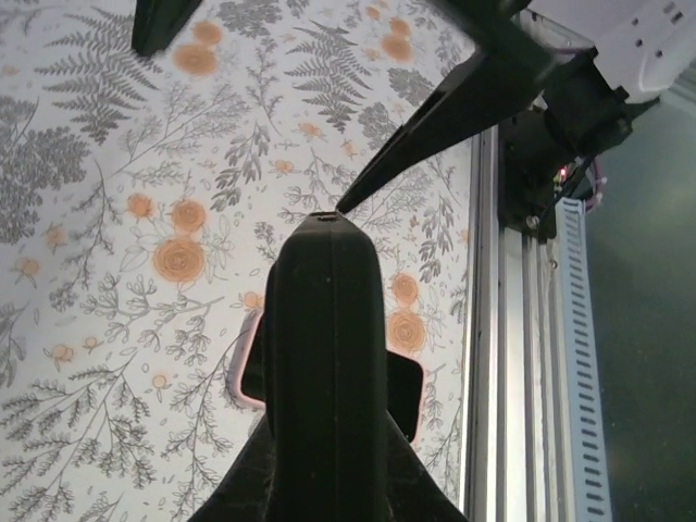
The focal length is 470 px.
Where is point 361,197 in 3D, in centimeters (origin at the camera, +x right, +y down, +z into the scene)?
(0.5, -2.5, 18.5)

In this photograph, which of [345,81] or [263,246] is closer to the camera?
[263,246]

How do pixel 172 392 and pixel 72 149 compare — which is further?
pixel 72 149

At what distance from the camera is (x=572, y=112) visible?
0.463 meters

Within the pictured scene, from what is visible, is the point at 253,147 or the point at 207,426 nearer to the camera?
the point at 207,426

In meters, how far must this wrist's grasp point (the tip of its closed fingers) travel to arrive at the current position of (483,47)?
0.116

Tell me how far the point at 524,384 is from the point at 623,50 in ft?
1.000

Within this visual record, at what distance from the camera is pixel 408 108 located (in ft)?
1.776

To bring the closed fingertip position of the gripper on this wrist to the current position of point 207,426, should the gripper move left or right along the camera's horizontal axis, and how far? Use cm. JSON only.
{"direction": "left", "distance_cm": 9.5}

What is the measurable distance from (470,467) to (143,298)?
0.972ft

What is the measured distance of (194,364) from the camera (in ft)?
1.114

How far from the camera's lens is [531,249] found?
1.715 ft

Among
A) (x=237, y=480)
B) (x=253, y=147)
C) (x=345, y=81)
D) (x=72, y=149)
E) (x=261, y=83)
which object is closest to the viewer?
(x=237, y=480)

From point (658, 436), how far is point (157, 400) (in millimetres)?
473

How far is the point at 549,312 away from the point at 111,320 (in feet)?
1.353

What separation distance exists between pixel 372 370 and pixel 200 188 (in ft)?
1.195

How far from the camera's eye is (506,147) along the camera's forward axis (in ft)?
1.839

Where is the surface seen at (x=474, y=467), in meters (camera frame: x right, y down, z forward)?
(0.104, 0.171, 0.397)

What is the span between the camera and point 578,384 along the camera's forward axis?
1.543 feet

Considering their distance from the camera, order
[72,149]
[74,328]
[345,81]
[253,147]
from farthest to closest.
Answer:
1. [345,81]
2. [253,147]
3. [72,149]
4. [74,328]

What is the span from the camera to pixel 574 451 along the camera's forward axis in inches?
17.20

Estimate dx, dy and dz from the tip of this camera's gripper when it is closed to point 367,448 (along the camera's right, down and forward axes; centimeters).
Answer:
(0.7, -0.8, -3.0)

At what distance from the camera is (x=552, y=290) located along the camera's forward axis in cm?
50.9

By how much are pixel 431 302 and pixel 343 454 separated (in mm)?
391

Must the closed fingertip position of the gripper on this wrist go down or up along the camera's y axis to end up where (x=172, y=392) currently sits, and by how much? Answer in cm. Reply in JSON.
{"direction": "down", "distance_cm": 5.9}

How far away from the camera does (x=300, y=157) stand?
454 millimetres

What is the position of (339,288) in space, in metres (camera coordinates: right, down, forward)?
(-0.001, 0.004, 0.068)
